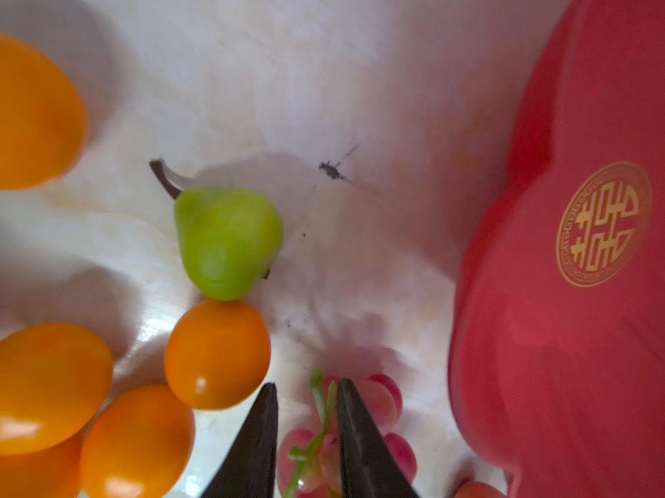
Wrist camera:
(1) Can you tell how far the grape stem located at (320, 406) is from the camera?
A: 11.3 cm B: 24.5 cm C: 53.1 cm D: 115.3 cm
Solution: A
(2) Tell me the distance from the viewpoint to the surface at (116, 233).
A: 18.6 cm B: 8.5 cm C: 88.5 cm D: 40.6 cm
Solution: B
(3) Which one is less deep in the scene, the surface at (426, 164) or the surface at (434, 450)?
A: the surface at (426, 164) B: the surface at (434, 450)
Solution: A
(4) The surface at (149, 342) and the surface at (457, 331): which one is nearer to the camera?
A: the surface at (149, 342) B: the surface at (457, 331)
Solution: B
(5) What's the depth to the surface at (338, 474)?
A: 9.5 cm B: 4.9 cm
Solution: A
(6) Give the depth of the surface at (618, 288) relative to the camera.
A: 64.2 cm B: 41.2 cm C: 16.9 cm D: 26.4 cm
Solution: C
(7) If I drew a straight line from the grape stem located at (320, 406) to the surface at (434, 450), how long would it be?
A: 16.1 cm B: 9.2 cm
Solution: B
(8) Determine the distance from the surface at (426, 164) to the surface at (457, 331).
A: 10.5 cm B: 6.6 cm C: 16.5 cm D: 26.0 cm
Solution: B
